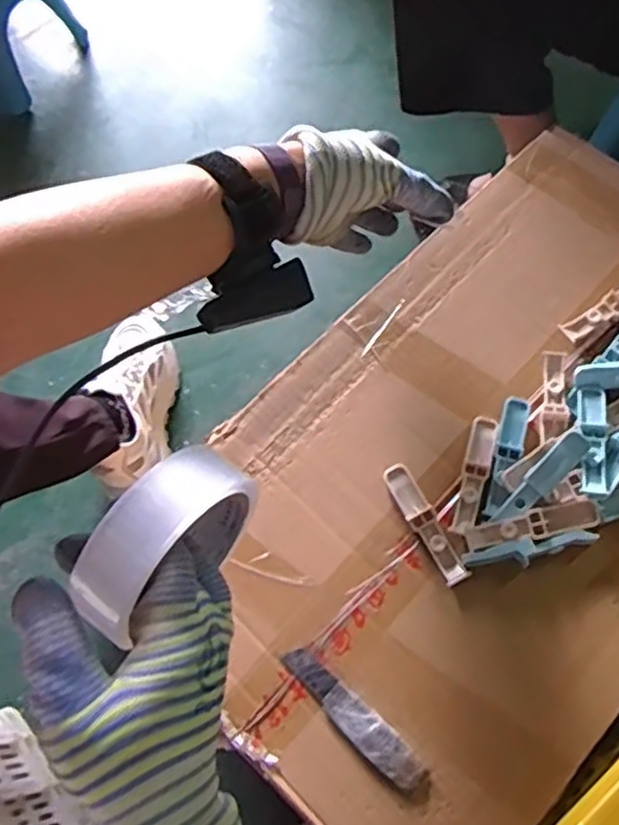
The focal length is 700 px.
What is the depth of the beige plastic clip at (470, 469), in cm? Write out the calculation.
Edges: (487, 418), (462, 535)
Actual size parallel to the image plane ≈ 9.4 cm
Size in the image = √((487 − 462)² + (535 − 418)²) = 120 px
Distance from the camera = focal length × actual size ÷ size in the image = 700 × 9.4 ÷ 120 = 54.8 cm
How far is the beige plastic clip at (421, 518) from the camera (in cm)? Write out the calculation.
Edges: (389, 467), (463, 581)
Actual size parallel to the image plane ≈ 10.4 cm
Size in the image = √((463 − 389)² + (581 − 467)²) = 136 px
Distance from the camera = focal length × actual size ÷ size in the image = 700 × 10.4 ÷ 136 = 53.5 cm
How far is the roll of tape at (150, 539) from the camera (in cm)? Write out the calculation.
Edges: (80, 616), (238, 468)
Actual size parallel to the image plane ≈ 10.8 cm
Size in the image = √((238 − 80)² + (616 − 468)²) = 216 px
Distance from the camera = focal length × actual size ÷ size in the image = 700 × 10.8 ÷ 216 = 35.0 cm
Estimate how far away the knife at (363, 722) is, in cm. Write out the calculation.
Edges: (286, 652), (421, 787)
Actual size parallel to the image plane ≈ 13.1 cm
Size in the image = √((421 − 286)² + (787 − 652)²) = 191 px
Distance from the camera = focal length × actual size ÷ size in the image = 700 × 13.1 ÷ 191 = 48.0 cm
